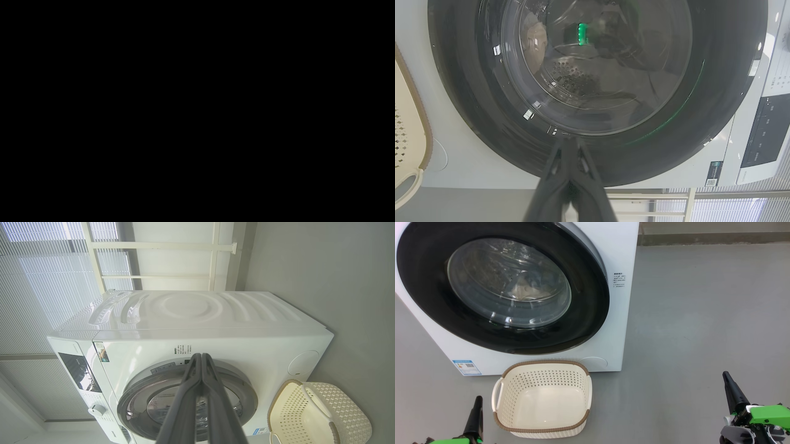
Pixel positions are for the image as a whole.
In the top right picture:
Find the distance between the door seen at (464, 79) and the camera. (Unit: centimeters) That's 35.3 cm.
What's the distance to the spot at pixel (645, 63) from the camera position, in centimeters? I'd estimate 38.9 cm.
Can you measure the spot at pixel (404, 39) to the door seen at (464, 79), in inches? It comes to 5.6 in.
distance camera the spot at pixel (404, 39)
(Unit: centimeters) Depth: 36.7 cm.
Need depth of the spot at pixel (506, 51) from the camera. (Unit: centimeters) It's roughly 39.5 cm from the lens.
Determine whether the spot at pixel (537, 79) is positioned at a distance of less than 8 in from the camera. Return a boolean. false
